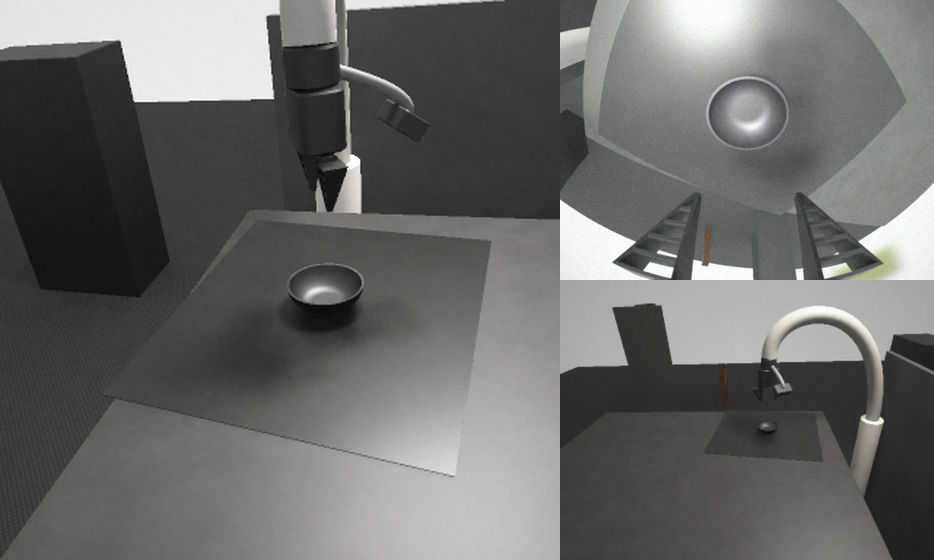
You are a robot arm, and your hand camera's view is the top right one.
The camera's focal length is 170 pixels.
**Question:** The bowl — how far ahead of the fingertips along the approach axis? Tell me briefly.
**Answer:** Approx. 13.8 cm.

